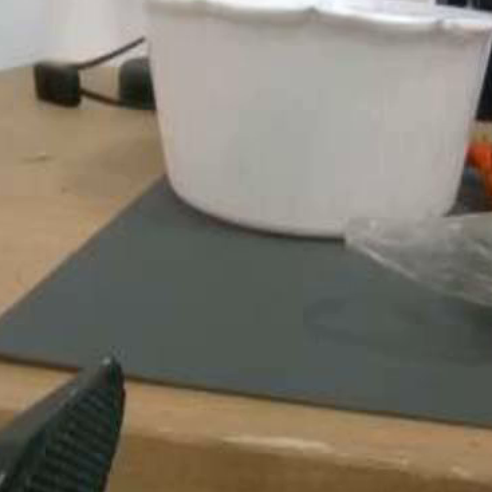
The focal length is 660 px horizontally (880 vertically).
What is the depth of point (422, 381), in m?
0.248
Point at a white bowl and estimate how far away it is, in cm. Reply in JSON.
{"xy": [315, 109], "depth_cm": 32.8}
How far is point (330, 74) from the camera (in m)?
0.321
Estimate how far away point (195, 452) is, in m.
0.214
